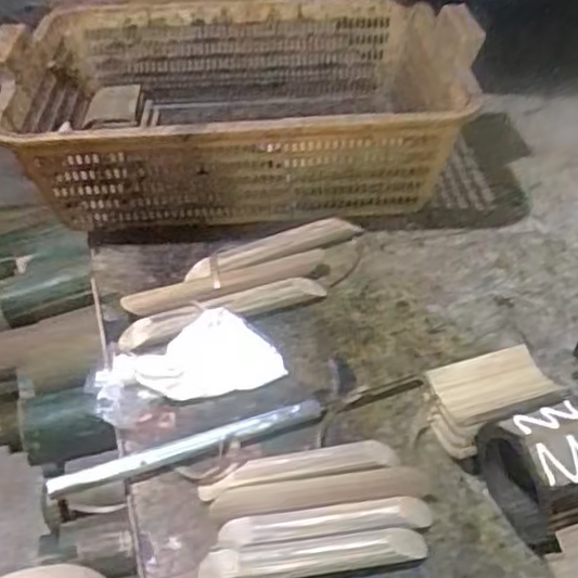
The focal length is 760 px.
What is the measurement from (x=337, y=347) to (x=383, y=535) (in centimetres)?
15.8

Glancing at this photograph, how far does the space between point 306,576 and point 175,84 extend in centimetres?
57.7

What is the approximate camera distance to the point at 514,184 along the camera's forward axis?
706 millimetres

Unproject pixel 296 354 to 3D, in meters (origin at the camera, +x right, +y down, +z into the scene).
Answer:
(0.005, 0.046, 0.533)

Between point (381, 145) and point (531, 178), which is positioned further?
point (531, 178)

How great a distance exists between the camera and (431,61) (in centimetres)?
69.4

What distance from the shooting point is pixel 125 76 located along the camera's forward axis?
80.7 centimetres

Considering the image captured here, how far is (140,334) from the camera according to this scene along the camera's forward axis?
0.54m

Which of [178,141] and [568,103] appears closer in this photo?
[178,141]

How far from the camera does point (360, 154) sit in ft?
1.98

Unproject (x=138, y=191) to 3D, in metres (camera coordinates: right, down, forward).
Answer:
(-0.123, -0.080, 0.621)

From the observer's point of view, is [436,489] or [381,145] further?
[381,145]

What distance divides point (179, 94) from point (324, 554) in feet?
1.88

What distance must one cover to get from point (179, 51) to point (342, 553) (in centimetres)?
57.2

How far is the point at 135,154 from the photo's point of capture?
1.916 feet

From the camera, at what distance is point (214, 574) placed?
1.320ft

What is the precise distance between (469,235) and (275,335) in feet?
0.66

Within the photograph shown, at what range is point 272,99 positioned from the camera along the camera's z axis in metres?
0.86

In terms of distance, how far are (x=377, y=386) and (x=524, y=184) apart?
0.986ft

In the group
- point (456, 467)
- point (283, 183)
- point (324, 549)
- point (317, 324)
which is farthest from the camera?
point (283, 183)

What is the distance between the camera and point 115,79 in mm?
808

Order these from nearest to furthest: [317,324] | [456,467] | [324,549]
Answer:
[324,549]
[456,467]
[317,324]

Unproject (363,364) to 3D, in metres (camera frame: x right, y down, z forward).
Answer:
(0.052, 0.053, 0.527)
